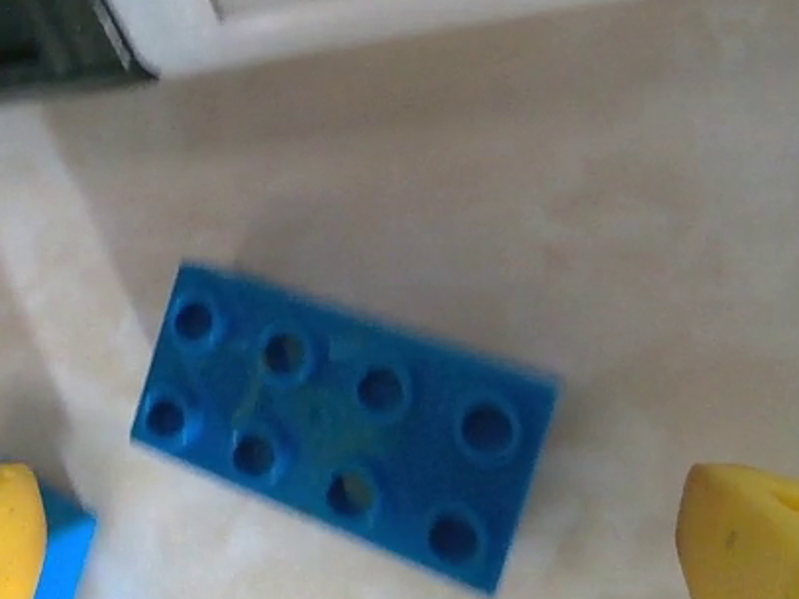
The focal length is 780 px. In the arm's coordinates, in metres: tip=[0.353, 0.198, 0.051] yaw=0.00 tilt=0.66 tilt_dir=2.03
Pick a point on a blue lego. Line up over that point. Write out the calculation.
Blue lego: at (403, 438)
Spot straight below the gripper: (406, 472)
Gap right in the image ≈ -0.001 m
Gap up in the image ≈ 0.005 m
Image right, in the arm's axes = (cos(yaw), sin(yaw)) = (cos(0.00), sin(0.00)) = (1.000, 0.000)
Image up, in the arm's axes = (-sin(yaw), cos(yaw)) = (0.000, 1.000)
Move = gap right × image right + gap up × image up = -0.001 × (1.000, 0.000) + 0.005 × (0.000, 1.000) = (-0.001, 0.005) m
New position = tip + move = (0.353, 0.198) + (-0.001, 0.005) = (0.352, 0.203) m
Distance to move = √((-0.001)² + 0.005²) = 0.005 m
Lined up to begin with (within 0.02 m)? 0.005 < 0.02, so yes
